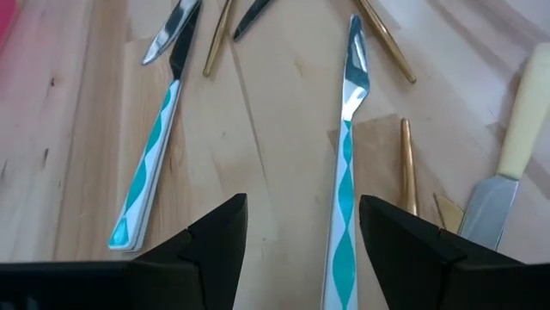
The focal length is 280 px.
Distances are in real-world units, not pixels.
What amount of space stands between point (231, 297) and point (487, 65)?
0.692 ft

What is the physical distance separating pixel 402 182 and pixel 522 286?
0.108 m

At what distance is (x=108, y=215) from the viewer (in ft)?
0.503

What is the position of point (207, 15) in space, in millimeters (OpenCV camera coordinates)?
(-63, -126, 246)

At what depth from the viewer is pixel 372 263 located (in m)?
0.094

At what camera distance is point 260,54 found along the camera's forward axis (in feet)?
0.695

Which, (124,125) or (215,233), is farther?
(124,125)

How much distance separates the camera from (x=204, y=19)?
9.55 inches

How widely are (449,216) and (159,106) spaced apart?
18.8cm

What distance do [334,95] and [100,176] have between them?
0.156 metres

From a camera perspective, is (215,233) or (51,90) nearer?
(215,233)

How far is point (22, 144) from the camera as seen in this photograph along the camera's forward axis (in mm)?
188

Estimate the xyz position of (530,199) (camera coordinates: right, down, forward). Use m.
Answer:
(0.123, 0.020, 0.134)

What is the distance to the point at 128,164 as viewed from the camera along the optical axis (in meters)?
0.170

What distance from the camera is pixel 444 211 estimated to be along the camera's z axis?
0.449ft

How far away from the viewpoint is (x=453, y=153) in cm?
15.3

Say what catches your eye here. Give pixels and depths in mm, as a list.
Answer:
- teal-patterned knife (345, 198): 142 mm

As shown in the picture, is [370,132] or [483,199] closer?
[483,199]
